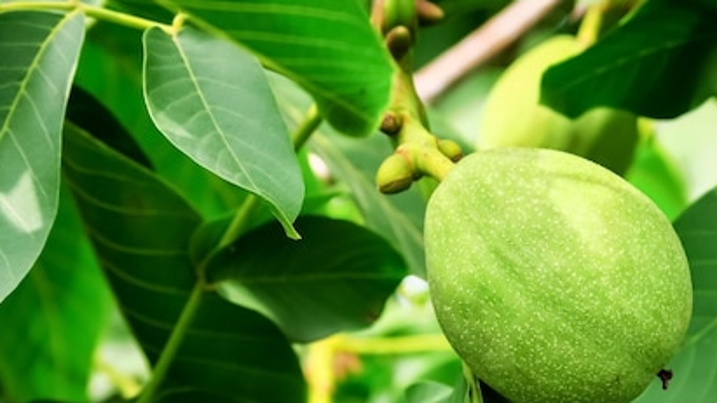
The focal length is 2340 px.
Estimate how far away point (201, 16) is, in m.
0.386
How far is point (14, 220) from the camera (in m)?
0.383
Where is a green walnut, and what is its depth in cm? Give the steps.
Position in the image: (553, 278)
Edge pixels: (452, 170), (658, 382)
Size in pixels = sqrt((658 - 452)^2 + (382 - 170)^2) = 296 px
Real size: about 4.8 cm
Distance = focal length * real size / size in pixels = 2340 * 4.8 / 296 = 37.9 cm
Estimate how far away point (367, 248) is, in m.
0.449
